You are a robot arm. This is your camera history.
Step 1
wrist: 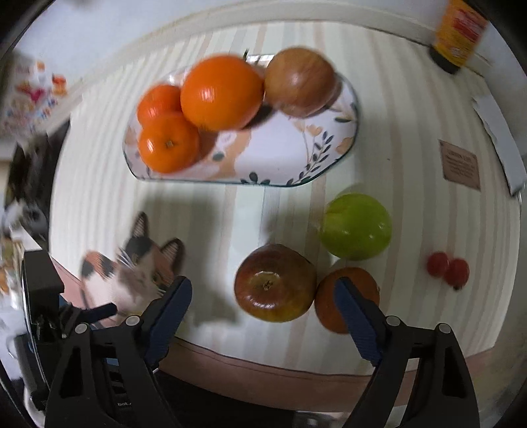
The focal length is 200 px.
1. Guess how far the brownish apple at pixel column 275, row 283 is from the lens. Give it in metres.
0.133
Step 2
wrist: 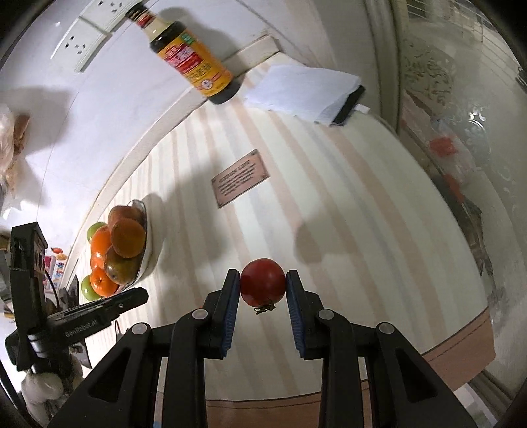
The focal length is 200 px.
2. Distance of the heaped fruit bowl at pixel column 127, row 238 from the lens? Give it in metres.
0.230
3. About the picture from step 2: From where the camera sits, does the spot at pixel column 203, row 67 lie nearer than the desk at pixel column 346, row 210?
no
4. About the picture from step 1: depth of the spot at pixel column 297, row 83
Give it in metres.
0.127
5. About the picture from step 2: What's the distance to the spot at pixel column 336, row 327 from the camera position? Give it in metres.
0.069
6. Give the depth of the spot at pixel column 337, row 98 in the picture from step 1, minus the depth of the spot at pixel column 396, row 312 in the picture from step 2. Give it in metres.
0.034
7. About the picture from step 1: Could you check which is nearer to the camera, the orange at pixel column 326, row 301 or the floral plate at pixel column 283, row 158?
orange
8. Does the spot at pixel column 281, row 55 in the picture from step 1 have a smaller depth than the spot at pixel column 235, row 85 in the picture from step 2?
yes
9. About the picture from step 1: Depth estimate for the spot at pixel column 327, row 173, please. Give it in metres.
0.181
